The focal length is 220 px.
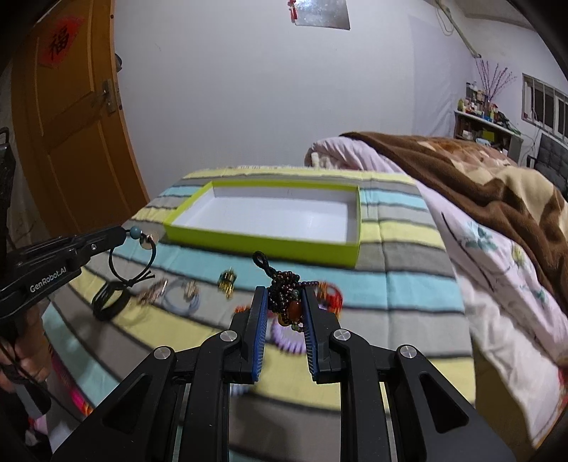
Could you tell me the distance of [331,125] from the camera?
1.313 metres

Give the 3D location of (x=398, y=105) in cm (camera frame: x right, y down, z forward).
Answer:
(90.4, -104.1, 129.9)

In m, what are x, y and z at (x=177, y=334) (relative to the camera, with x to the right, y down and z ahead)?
(-0.106, 0.097, 0.189)

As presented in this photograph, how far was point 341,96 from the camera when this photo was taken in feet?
3.942

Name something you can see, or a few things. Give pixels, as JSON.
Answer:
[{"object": "dark-beaded bracelet", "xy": [286, 289]}]

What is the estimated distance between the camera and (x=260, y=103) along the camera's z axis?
1.142 metres

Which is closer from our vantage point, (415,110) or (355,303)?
(355,303)

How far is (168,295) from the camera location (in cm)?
22.9

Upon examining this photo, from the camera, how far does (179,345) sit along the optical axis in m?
0.178

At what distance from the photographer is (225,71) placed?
3.183 feet

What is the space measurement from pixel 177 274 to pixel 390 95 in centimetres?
177.5

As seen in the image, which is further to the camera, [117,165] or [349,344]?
[117,165]

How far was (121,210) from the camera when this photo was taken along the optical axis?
38.32 inches

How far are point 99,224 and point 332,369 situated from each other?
146.3cm

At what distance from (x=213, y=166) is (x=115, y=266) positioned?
3.793 feet

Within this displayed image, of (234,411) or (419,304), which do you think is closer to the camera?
(234,411)

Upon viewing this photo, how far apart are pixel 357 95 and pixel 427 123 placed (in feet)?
2.650

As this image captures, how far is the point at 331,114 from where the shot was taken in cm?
126.9
